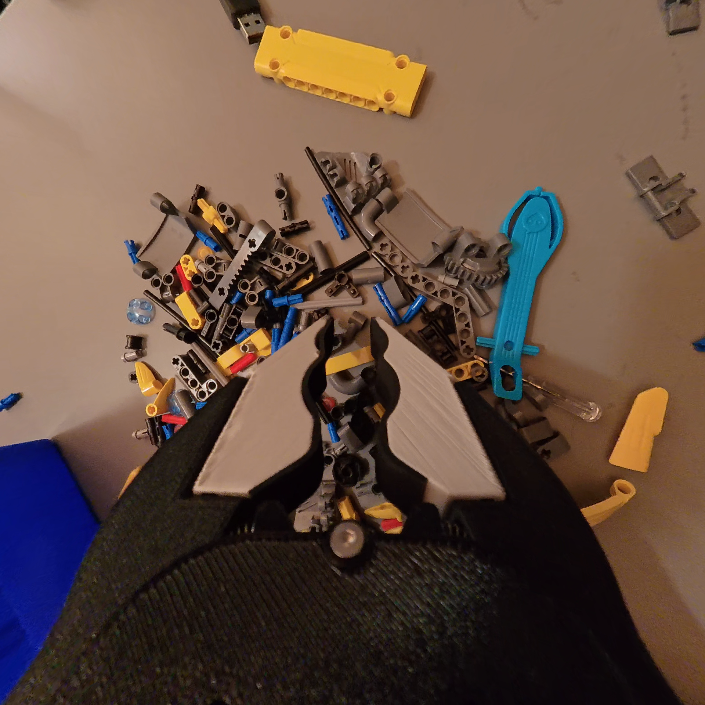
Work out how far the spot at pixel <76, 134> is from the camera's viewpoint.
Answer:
0.183 m
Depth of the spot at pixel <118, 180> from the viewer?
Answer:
0.179 m
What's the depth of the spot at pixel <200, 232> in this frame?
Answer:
0.168 m
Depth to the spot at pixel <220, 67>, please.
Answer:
0.167 m
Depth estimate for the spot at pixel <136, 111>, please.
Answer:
0.176 m
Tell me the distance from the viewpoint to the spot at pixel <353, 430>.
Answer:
0.154 m
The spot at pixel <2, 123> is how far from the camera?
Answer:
0.191 m
